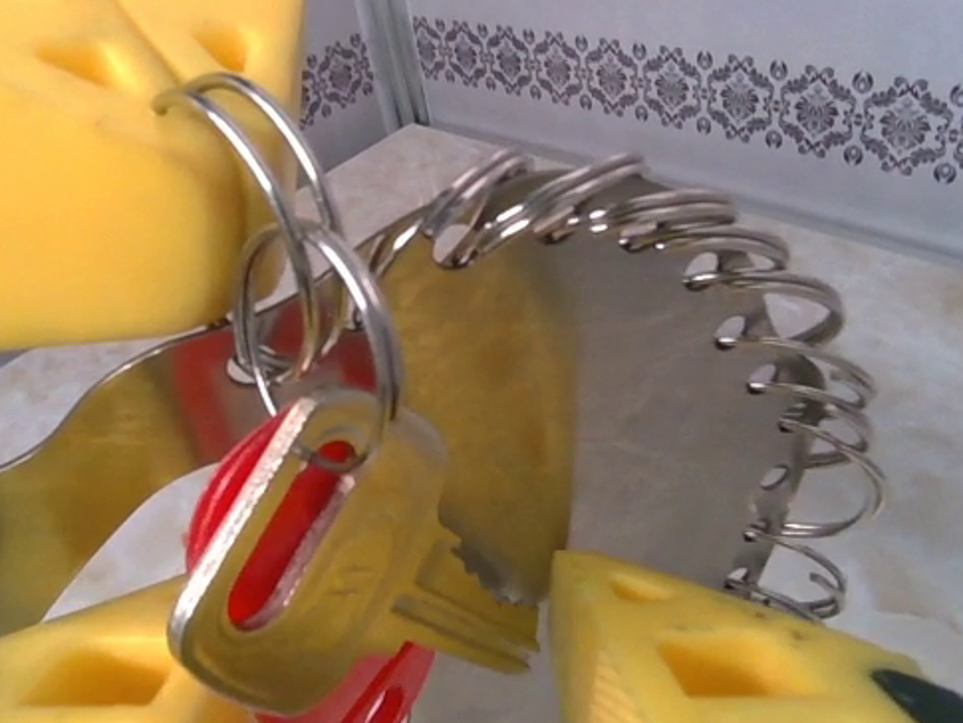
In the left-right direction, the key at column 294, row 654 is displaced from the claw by 11 millimetres left.
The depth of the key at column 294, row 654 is 67 millimetres.
